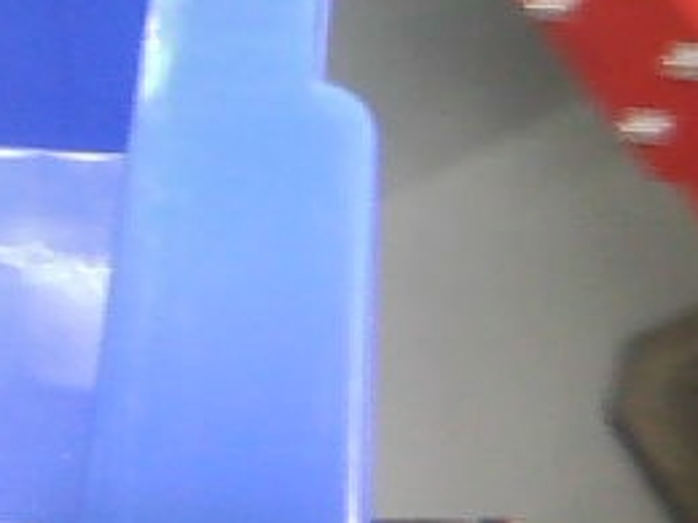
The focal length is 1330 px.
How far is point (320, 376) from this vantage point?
104mm

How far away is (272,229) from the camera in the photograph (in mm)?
107

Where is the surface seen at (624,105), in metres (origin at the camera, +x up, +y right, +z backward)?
(0.074, 0.128, -0.649)

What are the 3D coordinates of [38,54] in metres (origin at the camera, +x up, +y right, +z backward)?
(0.042, -0.063, -0.264)

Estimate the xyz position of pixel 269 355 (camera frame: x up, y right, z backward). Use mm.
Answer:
(-7, -6, -104)

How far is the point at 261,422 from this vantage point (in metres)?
0.10

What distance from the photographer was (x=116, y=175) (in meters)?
0.32

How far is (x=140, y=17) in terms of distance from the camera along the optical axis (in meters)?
0.27

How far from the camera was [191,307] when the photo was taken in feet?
0.34

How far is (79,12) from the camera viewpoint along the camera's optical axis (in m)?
0.26

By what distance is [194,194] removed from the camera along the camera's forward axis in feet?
0.36

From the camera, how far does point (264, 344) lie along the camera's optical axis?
0.10 metres
